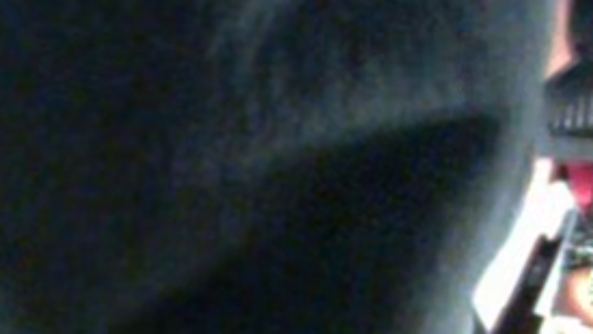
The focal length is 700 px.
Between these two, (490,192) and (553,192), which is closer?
(490,192)

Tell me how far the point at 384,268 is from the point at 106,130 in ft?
0.12

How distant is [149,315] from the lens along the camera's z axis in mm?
82

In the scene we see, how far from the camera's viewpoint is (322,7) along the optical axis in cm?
8.0

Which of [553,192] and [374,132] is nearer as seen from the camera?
[374,132]

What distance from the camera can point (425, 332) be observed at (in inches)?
3.36

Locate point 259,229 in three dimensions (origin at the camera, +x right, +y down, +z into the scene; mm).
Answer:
(-5, 8, 84)

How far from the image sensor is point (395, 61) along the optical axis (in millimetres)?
84

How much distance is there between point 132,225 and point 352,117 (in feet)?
0.09

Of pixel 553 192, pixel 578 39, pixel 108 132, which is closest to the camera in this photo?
pixel 108 132

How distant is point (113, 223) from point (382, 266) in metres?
0.03

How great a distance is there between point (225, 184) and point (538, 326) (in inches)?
21.09

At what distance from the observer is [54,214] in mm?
76

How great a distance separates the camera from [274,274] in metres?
0.08

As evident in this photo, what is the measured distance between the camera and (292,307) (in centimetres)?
8.4

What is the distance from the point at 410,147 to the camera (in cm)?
8.7

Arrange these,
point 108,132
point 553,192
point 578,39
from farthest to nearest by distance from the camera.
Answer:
point 553,192 > point 578,39 > point 108,132

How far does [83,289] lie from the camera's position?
0.08 m

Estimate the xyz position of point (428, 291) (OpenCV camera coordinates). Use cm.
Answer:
(1.5, 1.5, 8.5)

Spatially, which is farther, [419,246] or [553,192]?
[553,192]

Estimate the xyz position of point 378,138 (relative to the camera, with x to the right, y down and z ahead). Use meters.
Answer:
(0.009, -0.003, 0.086)
